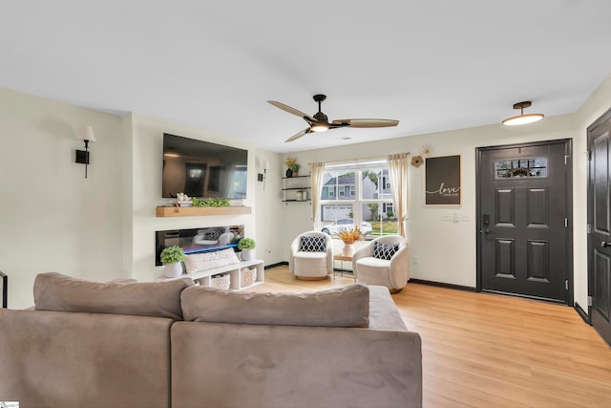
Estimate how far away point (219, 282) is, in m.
4.182
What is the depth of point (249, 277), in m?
4.586
